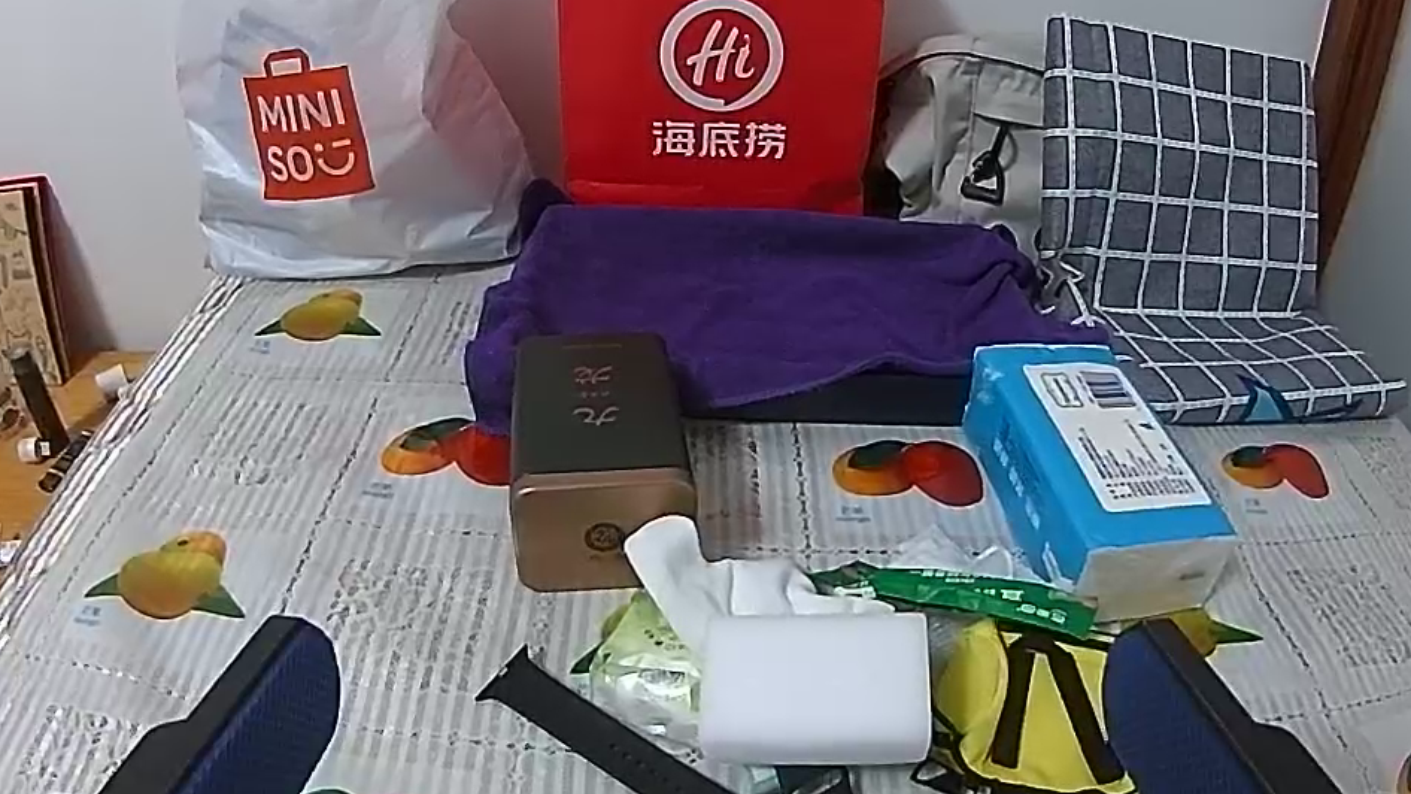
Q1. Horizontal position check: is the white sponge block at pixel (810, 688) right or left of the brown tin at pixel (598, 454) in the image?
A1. Right.

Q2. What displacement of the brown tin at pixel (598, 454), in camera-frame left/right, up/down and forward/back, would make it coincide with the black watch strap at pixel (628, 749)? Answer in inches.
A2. Right by 1 inch, down by 4 inches, back by 2 inches.

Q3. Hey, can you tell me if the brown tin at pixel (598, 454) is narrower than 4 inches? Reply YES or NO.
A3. YES.

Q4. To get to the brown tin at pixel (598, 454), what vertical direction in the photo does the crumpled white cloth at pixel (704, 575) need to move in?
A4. Up.

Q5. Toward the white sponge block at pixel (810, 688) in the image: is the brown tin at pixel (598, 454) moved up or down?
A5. Down.

